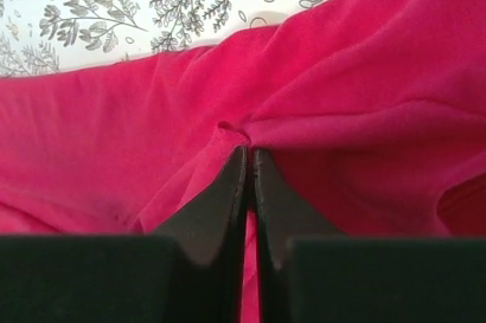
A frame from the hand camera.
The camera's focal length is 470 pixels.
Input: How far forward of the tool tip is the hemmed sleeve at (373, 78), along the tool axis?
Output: Around 0.6 centimeters to go.
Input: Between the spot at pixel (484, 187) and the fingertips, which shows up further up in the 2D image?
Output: The fingertips are further up in the 2D image.
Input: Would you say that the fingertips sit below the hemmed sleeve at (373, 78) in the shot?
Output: Yes.
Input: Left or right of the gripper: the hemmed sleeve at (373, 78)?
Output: That's right.
